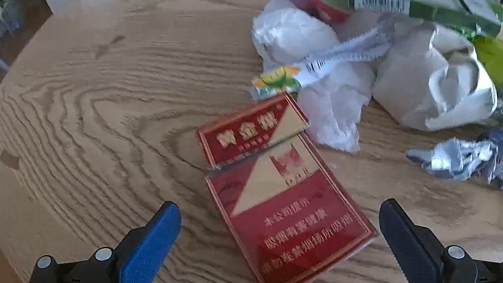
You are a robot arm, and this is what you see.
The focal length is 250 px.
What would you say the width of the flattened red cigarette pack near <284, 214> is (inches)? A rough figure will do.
2 in
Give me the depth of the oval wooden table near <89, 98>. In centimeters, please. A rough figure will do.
17 cm
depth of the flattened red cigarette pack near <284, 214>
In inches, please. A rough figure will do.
4 in
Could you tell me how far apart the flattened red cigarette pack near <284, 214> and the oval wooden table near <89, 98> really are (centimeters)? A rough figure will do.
19 cm
